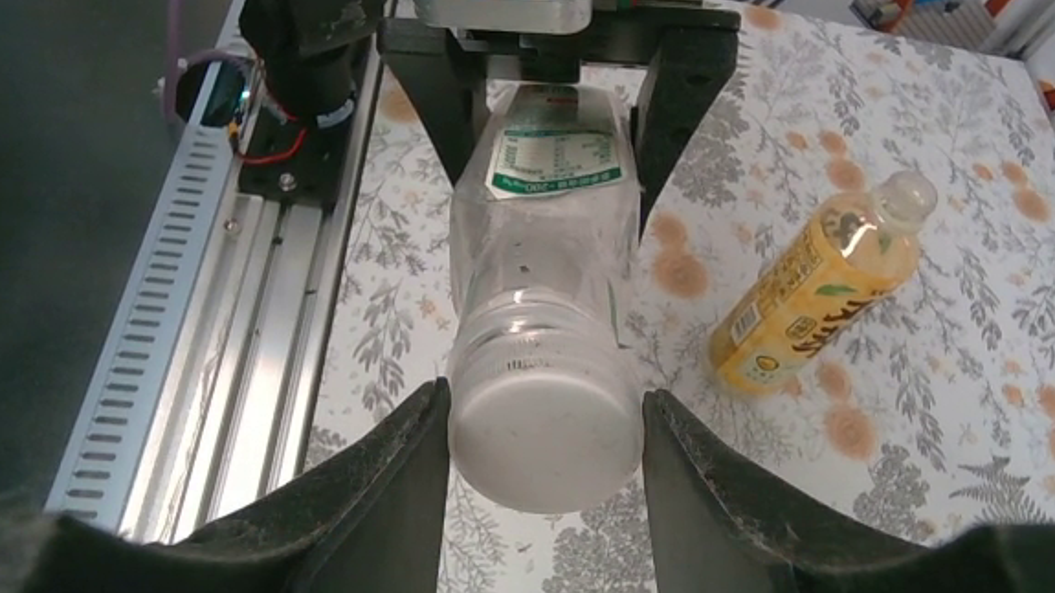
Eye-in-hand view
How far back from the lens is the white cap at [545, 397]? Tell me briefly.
Looks like 136 mm.

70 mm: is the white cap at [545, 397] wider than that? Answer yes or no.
No

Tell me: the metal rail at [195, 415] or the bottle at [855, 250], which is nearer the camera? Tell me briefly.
the bottle

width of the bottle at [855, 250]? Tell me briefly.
About 53 mm across.

